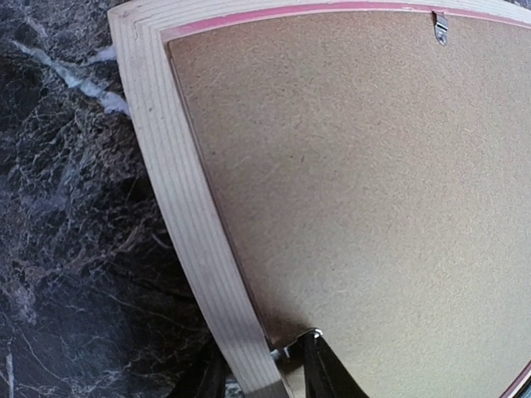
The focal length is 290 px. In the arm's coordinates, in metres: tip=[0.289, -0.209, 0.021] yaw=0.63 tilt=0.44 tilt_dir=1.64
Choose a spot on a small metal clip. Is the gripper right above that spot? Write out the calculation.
Small metal clip: at (441, 22)
Where the gripper would land: (265, 350)
Error right in the picture ≈ 0.104 m
Error up in the picture ≈ 0.147 m
Picture right, in the arm's axes = (cos(yaw), sin(yaw)) = (cos(0.63), sin(0.63)) = (0.808, 0.589)
Picture up, in the arm's axes = (-sin(yaw), cos(yaw)) = (-0.589, 0.808)
Move = error right * picture right + error up * picture up = 0.104 * (0.808, 0.589) + 0.147 * (-0.589, 0.808) = (-0.003, 0.180) m
Goal = tip + move = (0.289, -0.209) + (-0.003, 0.180) = (0.286, -0.029) m
Length of the move = sqrt((-0.003)^2 + 0.180^2) = 0.180 m
Lined up (within 0.02 m)? 0.180 >= 0.02, so no
